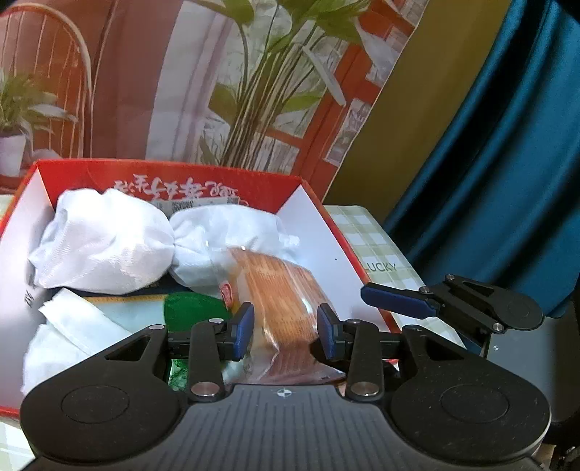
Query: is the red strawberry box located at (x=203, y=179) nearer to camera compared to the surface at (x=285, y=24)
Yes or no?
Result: yes
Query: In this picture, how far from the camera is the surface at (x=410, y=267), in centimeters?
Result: 49.8
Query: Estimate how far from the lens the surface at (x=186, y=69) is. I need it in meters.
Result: 0.372
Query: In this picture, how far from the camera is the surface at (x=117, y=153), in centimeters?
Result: 42.4
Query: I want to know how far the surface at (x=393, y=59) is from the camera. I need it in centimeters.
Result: 41.9
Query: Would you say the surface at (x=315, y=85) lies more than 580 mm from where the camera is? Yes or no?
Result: no
